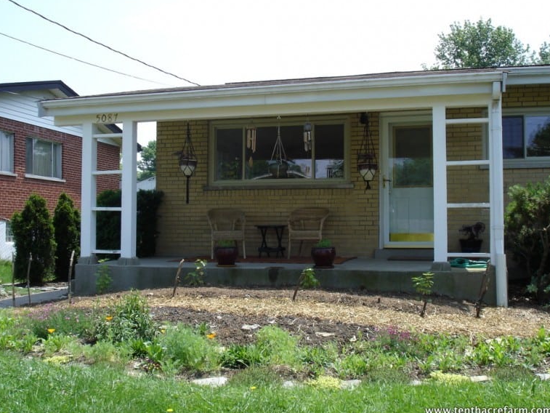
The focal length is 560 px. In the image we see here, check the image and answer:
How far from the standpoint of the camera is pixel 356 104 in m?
8.04

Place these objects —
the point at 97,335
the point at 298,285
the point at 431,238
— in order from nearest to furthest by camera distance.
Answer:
the point at 97,335 < the point at 298,285 < the point at 431,238

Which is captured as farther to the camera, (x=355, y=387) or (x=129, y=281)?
(x=129, y=281)

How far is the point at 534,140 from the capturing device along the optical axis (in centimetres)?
956

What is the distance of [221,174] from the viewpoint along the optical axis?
10919 millimetres

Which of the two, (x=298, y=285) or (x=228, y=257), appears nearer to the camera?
(x=298, y=285)

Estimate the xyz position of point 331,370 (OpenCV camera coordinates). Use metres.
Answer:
(0.44, 1.27, 4.34)

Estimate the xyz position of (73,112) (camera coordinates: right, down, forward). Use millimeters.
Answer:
(-3258, -1523, 9116)

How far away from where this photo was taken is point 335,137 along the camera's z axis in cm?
1043

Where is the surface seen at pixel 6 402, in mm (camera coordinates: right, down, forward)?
(-1774, 1292, 3706)

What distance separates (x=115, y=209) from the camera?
28.8 ft

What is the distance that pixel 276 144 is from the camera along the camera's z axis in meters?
10.6

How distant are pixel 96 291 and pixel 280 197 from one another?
3.69 m

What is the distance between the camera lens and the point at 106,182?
2150cm

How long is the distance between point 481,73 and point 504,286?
276cm

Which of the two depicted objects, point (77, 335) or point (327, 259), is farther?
point (327, 259)

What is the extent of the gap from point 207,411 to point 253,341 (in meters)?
1.63

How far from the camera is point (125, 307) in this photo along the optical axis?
5.38m

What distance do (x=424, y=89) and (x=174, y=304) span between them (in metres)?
4.34

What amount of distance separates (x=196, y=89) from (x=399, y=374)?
5.96m

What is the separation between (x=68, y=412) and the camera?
3.50 metres

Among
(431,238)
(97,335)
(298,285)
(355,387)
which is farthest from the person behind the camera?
(431,238)

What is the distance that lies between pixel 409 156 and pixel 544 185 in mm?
2563
